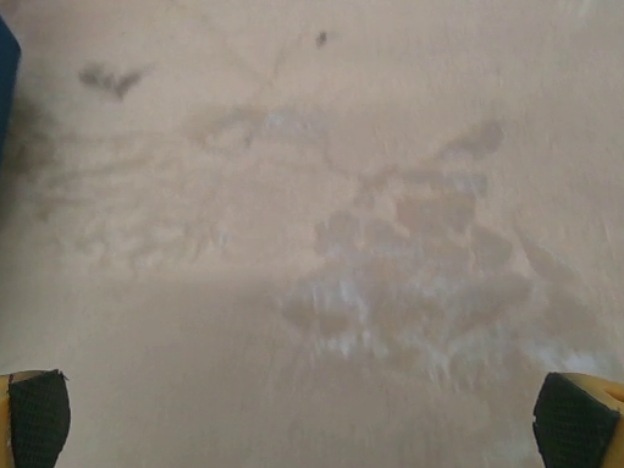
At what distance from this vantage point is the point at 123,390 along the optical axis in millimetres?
143

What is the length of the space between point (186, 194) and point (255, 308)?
5.3cm

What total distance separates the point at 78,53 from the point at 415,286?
0.19 meters

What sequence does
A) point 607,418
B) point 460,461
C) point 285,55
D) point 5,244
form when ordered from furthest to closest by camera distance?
point 285,55
point 5,244
point 460,461
point 607,418

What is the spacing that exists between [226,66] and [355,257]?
0.358ft

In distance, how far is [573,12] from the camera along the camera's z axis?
9.02 inches

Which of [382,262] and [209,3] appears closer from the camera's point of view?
[382,262]

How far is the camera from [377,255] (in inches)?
6.52

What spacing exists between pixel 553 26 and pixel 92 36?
0.722 feet

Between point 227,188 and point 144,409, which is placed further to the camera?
point 227,188

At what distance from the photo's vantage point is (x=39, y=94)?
204 millimetres

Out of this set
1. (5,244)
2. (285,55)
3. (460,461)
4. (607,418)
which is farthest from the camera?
(285,55)

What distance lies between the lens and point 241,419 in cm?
13.9

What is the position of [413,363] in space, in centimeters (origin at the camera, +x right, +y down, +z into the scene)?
(3.1, 4.0, 14.8)

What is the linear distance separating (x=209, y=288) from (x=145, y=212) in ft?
0.13

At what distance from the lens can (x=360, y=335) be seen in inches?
5.98

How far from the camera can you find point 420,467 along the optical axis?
0.437 feet

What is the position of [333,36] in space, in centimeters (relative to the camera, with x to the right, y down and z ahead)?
(1.0, -9.3, 22.1)

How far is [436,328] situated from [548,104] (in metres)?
0.11

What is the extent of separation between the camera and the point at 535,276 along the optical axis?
16.1cm

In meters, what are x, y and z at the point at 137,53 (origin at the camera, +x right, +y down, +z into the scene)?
(-0.081, -0.084, 0.217)

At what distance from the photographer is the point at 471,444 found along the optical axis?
136 millimetres
